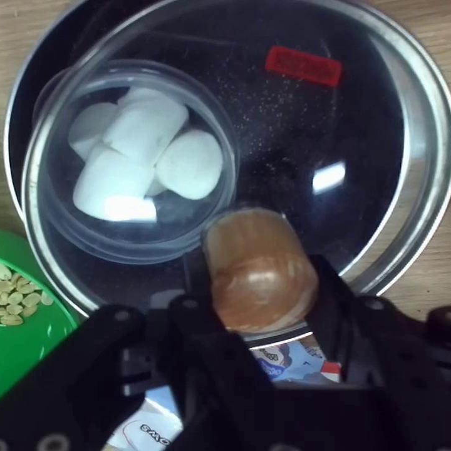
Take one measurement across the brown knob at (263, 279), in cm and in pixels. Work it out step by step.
Actual size ≈ 4.5 cm
Endpoints: (252, 207), (271, 331)
Size in the image = √((271 - 252)² + (331 - 207)²) = 125 px
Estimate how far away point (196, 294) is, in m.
0.132
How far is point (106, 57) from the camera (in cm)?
16.2
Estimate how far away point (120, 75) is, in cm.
17.9
